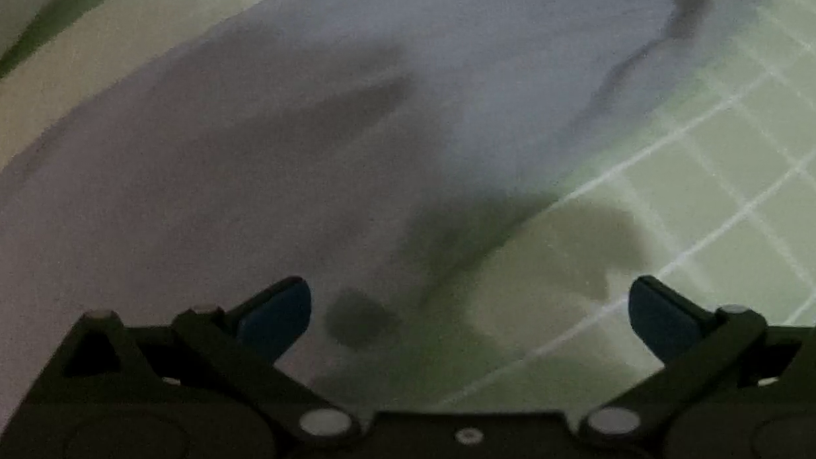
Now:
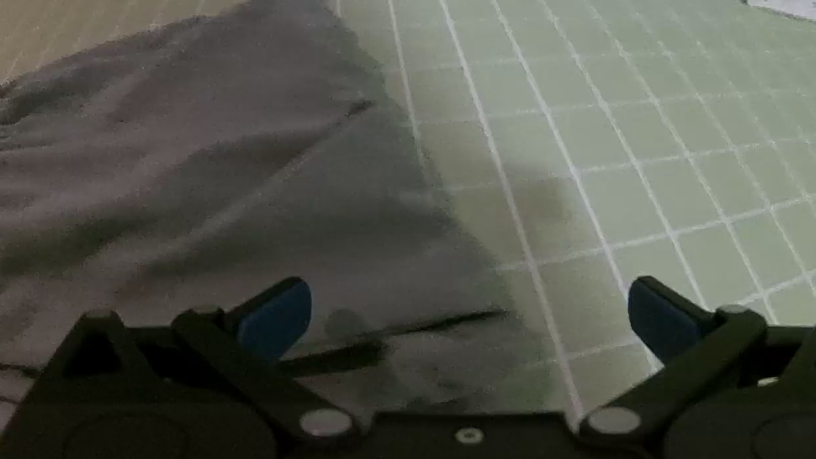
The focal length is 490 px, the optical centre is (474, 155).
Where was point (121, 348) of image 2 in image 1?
on the gripper
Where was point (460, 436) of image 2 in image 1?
on the gripper
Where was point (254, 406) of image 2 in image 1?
on the gripper
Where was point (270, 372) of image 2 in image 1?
on the gripper
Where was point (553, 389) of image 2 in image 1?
out of view
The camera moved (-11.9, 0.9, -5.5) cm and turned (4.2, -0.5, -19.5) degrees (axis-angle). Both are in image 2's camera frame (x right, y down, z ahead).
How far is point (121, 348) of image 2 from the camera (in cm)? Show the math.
In image 1: it moves with the camera, so can't triangulate
Estimated depth ≈ 6.2 cm
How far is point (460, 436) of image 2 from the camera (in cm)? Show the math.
In image 1: it moves with the camera, so can't triangulate
Estimated depth ≈ 5.3 cm
